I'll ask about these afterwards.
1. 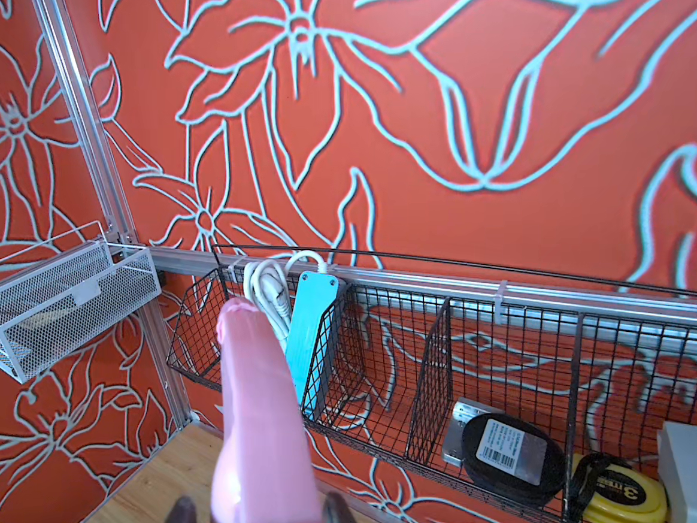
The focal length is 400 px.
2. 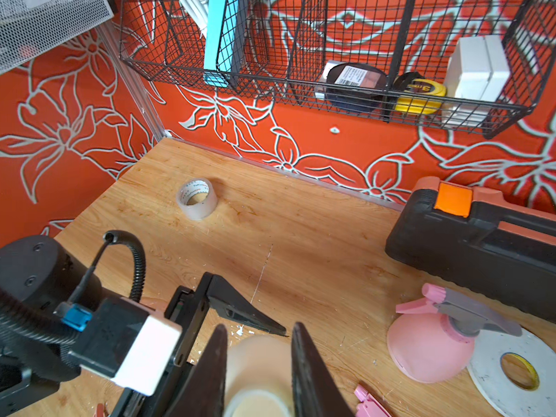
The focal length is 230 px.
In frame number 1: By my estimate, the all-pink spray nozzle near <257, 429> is 0.078 m from the camera.
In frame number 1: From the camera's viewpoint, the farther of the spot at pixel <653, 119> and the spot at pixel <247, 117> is the spot at pixel <247, 117>.
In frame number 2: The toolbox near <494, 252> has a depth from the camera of 0.319 m.
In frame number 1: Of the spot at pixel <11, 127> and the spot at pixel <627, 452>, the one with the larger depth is the spot at pixel <11, 127>.
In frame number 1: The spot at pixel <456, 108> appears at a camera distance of 0.411 m.
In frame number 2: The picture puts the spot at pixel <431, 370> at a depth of 0.320 m.
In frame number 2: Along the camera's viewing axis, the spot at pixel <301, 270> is 0.477 m out.
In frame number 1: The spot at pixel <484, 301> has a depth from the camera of 0.429 m.
